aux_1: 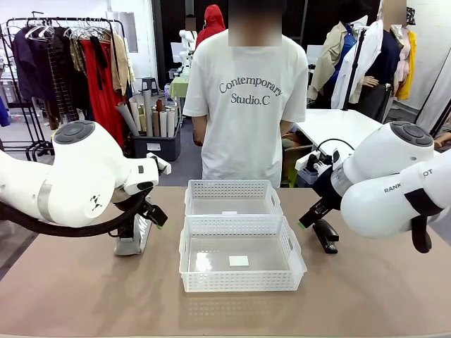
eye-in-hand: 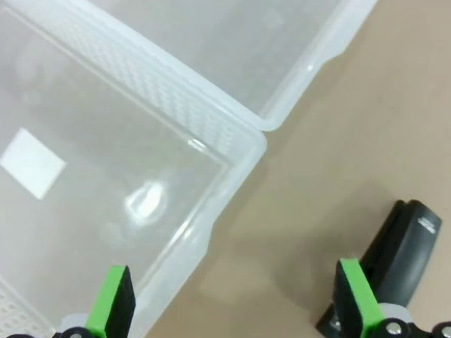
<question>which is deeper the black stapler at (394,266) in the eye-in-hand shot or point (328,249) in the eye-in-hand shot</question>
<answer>point (328,249) in the eye-in-hand shot</answer>
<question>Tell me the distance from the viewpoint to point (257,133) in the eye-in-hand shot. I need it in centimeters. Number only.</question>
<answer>20.4</answer>
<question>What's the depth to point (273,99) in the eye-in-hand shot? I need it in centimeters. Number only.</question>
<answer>28.0</answer>
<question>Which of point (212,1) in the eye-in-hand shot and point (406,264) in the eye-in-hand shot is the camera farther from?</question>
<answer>point (212,1) in the eye-in-hand shot</answer>
